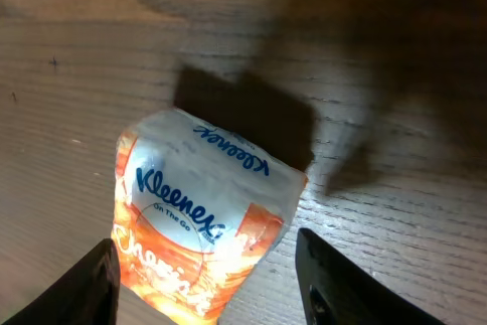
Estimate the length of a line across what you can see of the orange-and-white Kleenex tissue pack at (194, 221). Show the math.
Real size ≈ 4.7 cm
Opposite edges: (116, 175), (259, 259)
Apparent size = √((259 − 116)² + (259 − 175)²) = 166 px
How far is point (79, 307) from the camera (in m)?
0.066
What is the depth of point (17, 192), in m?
0.195
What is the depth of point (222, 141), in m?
0.093
